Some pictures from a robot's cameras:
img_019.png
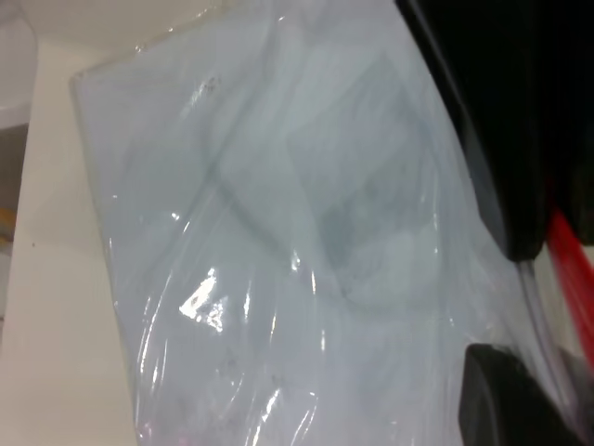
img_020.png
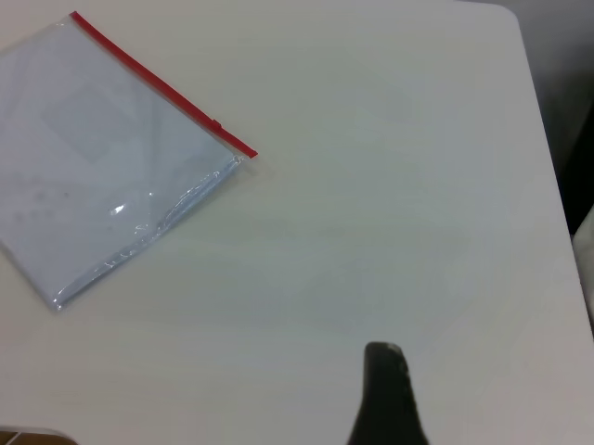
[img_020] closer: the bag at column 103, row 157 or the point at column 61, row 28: bag at column 103, row 157
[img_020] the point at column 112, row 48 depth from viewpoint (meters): 0.646
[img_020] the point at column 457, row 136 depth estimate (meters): 0.607
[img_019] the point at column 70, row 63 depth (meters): 0.362
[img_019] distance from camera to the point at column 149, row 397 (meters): 0.260
